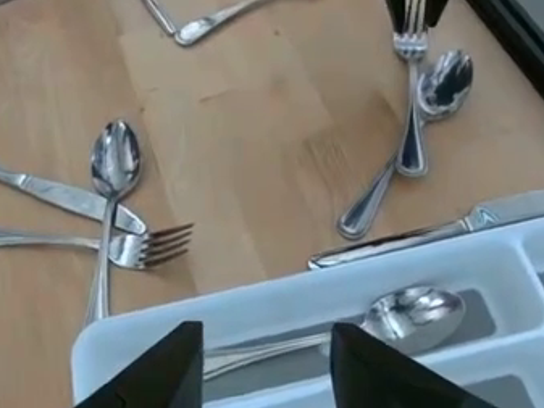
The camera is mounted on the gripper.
Would pulling the shiny spoon at (414,318) toward the fork at (141,250) mean dragging it to the right in the image? -> No
Would the right arm have the shorter reach to the knife at (496,213), if arms stood at the photo's left and right edges? -> Yes
Pushing it away from the image centre, which direction does the fork at (141,250) go: right or left? -> Left
If you numbered the shiny spoon at (414,318) and the knife at (496,213) from right to left, which would get number 1: the knife at (496,213) or the shiny spoon at (414,318)? -> The knife
